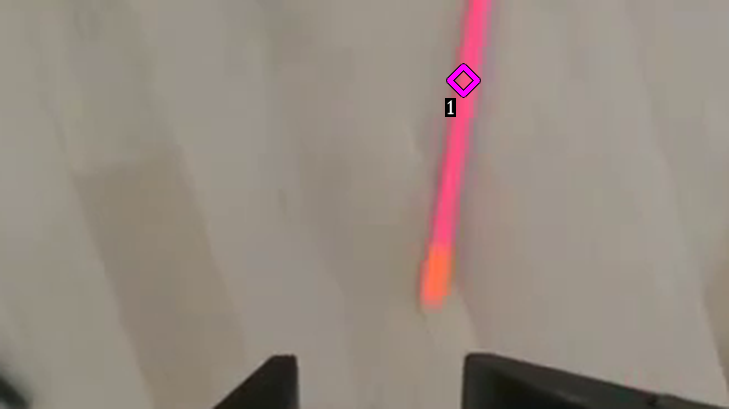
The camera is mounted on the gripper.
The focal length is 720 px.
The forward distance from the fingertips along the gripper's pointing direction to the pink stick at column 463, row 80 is 19.7 cm.
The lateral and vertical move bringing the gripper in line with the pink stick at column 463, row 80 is 4.6 cm to the right and 2.3 cm up.
